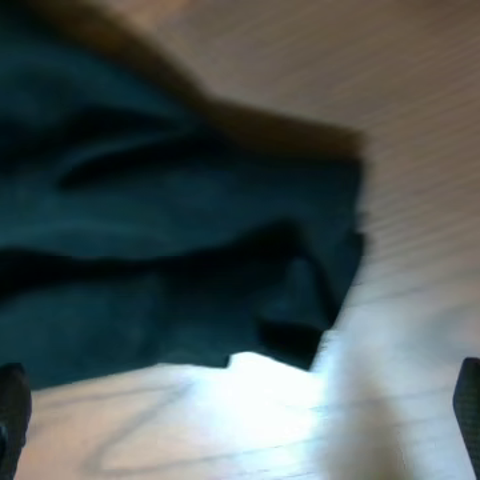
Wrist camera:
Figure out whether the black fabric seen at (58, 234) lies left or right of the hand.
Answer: Left.
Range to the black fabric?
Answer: 21.4 centimetres.
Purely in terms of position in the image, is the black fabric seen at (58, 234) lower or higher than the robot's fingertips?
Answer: Higher.
